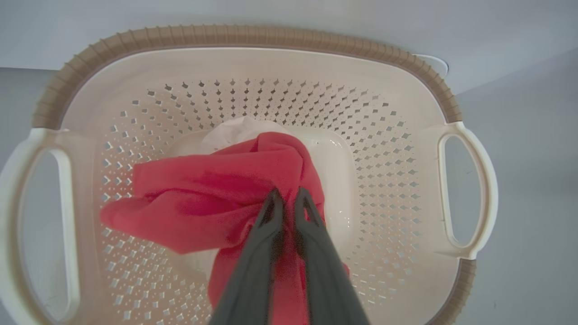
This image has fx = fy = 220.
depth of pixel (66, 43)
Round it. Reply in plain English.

Seen from the camera, pixel (66, 43) lies at a depth of 0.13 metres.

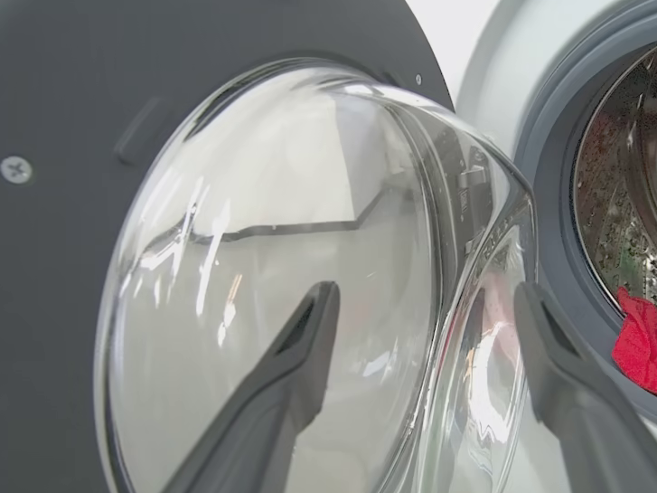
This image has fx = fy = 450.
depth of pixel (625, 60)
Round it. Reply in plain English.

Seen from the camera, pixel (625, 60) lies at a depth of 0.29 metres.

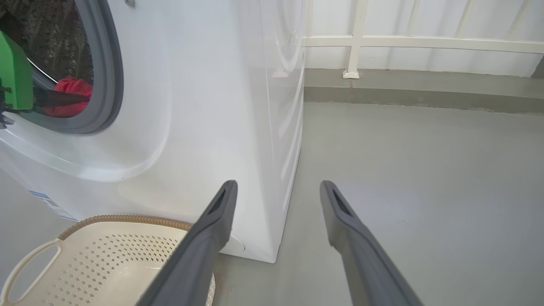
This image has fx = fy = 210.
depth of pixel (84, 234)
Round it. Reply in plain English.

Seen from the camera, pixel (84, 234) lies at a depth of 0.38 metres.

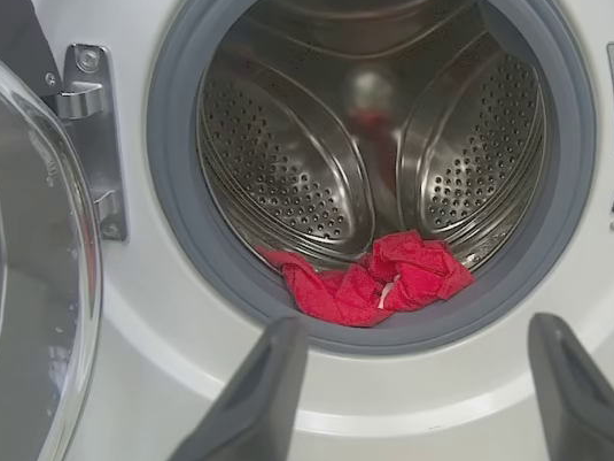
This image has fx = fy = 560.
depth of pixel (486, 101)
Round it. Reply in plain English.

Seen from the camera, pixel (486, 101) lies at a depth of 0.71 metres.

